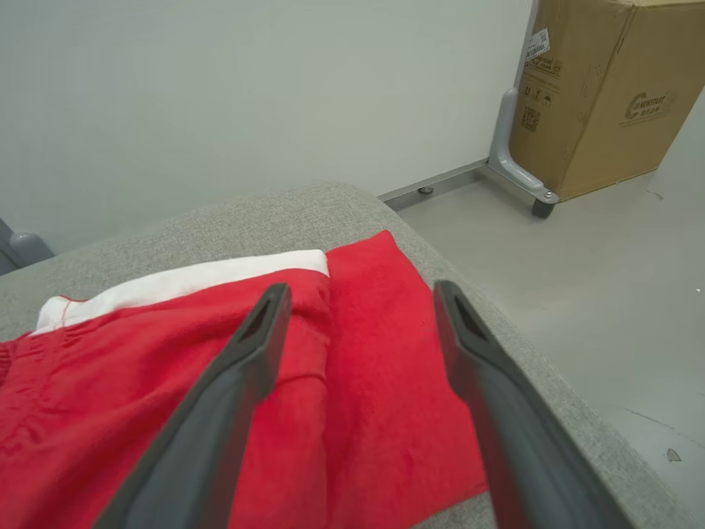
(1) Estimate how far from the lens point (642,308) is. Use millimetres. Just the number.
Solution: 658
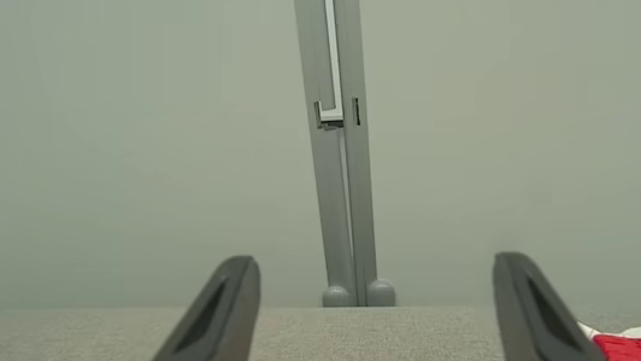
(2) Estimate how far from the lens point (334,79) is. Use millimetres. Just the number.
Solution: 576
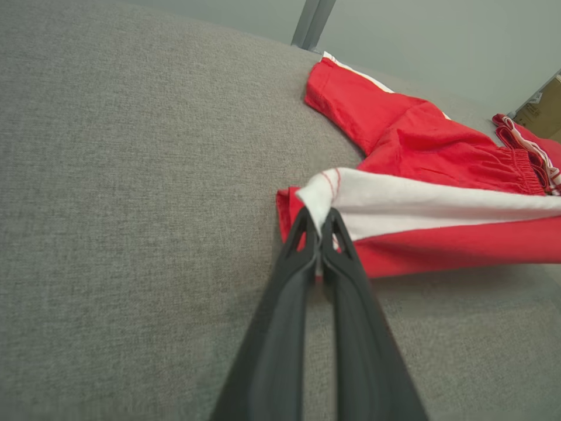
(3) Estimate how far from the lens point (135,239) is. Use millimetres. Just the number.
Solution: 145
